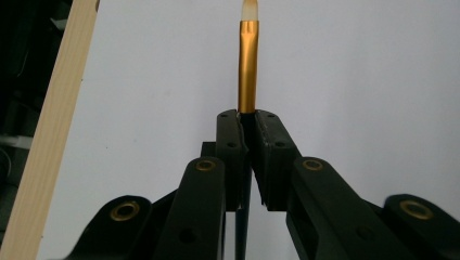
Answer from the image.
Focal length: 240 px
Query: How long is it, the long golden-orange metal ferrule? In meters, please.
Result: About 0.033 m
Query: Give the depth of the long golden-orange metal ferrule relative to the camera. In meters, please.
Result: About 0.080 m
